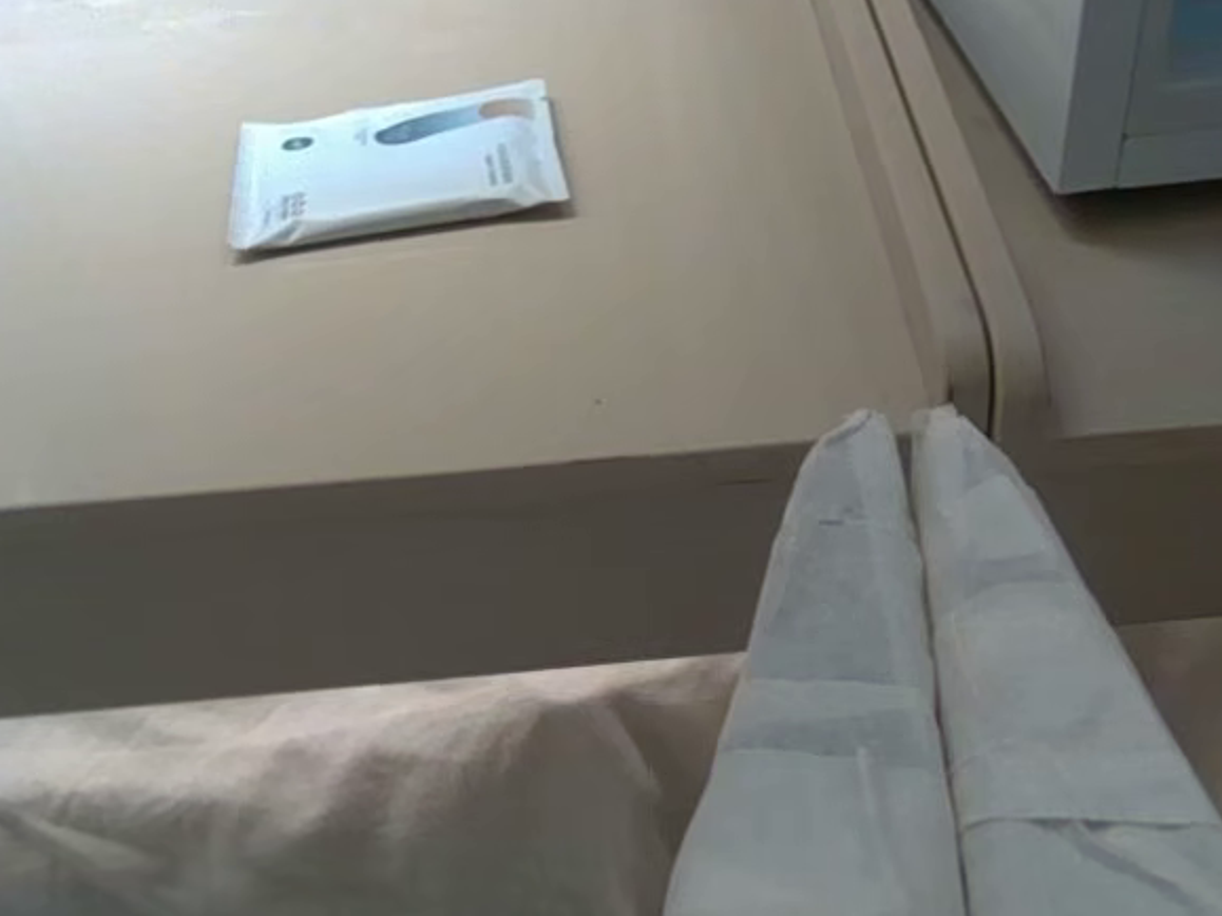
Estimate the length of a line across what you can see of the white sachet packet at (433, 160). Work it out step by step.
Real span ≈ 12.3 cm
Endpoints: (235, 191), (554, 142)
Apparent span = √((554 − 235)² + (191 − 142)²) = 323 px
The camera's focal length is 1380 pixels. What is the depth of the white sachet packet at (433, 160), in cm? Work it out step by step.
Distance = focal length × real span / apparent span = 1380 × 12.3 / 323 = 52.6 cm
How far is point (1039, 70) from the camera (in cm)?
49.3
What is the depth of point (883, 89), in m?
0.528
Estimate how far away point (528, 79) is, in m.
0.597
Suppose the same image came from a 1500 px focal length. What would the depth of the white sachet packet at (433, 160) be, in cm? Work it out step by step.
Distance = focal length × real span / apparent span = 1500 × 12.3 / 323 = 57.1 cm
